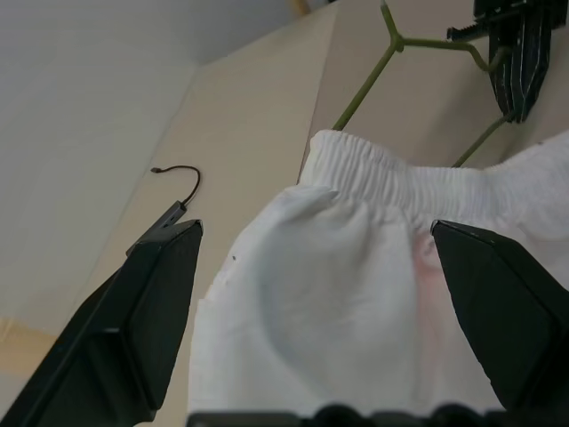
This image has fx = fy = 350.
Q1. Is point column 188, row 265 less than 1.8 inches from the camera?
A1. No.

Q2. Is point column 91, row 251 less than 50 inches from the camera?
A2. Yes.

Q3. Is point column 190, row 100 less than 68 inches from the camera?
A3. Yes.

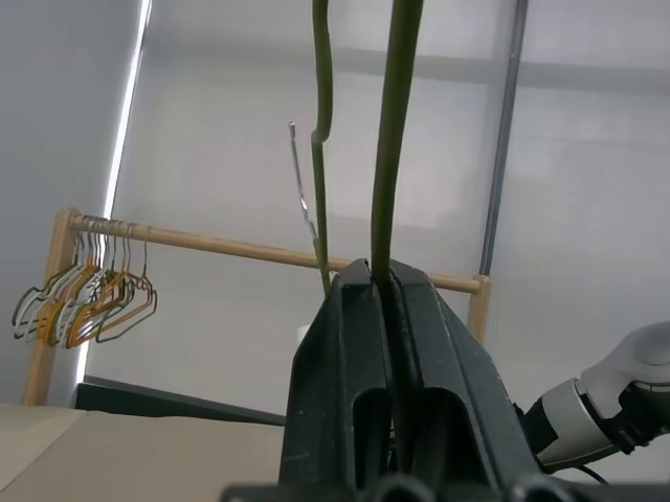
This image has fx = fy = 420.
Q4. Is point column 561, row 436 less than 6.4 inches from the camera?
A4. No.

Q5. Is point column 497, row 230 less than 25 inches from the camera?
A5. No.

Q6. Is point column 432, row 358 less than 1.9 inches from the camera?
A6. No.

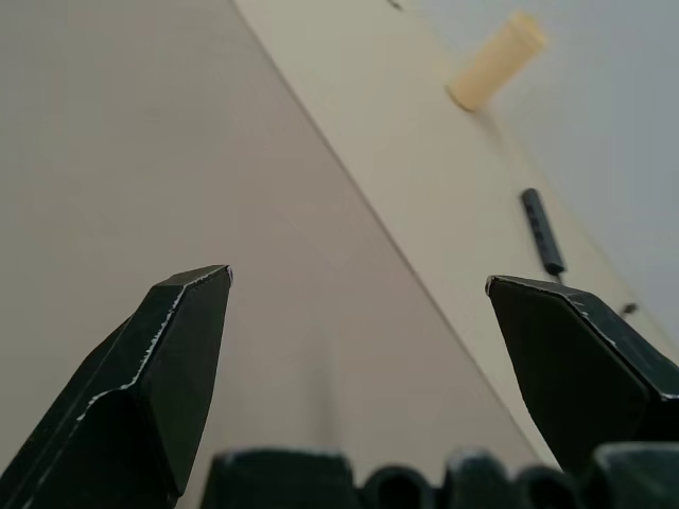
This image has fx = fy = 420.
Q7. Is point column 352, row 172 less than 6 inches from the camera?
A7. No.

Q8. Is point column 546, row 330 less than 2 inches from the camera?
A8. No.

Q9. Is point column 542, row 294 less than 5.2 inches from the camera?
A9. Yes.

